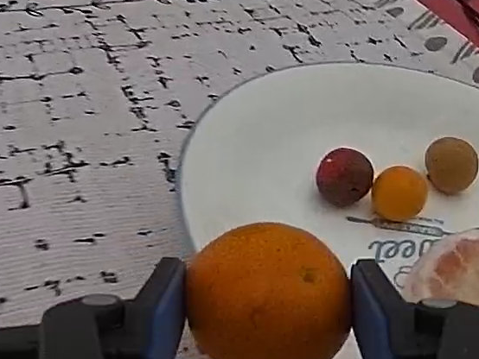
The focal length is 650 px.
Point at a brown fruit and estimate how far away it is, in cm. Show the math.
Location: (451, 163)
Endpoints: (452, 136), (452, 195)
Size in the image = 195 - 136 = 59 px
True size ~ 2.8 cm
Depth = focal length * true size / size in the image = 650 * 2.8 / 59 = 30.8 cm
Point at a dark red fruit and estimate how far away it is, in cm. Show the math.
Location: (343, 174)
Endpoints: (319, 196), (367, 158)
Size in the image = sqrt((367 - 319)**2 + (196 - 158)**2) = 61 px
True size ~ 2.6 cm
Depth = focal length * true size / size in the image = 650 * 2.6 / 61 = 27.7 cm
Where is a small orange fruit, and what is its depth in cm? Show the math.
Location: (399, 193)
Endpoints: (400, 166), (400, 223)
Size in the image = 223 - 166 = 57 px
True size ~ 2.5 cm
Depth = focal length * true size / size in the image = 650 * 2.5 / 57 = 28.5 cm
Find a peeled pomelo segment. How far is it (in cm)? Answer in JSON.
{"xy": [477, 261], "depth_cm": 24.1}
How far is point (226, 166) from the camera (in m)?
0.258
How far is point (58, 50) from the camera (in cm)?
34.9
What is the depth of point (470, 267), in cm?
23.8
